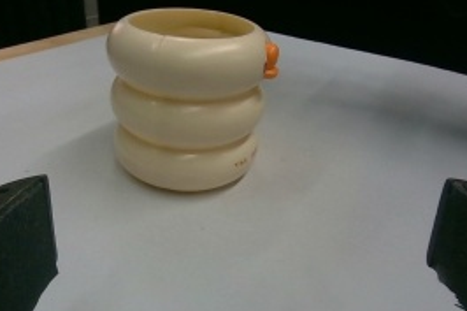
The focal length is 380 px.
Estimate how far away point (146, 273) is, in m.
0.20
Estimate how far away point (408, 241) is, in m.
0.23
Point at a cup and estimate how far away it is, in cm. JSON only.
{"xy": [186, 97], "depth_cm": 21.4}
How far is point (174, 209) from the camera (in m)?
0.24
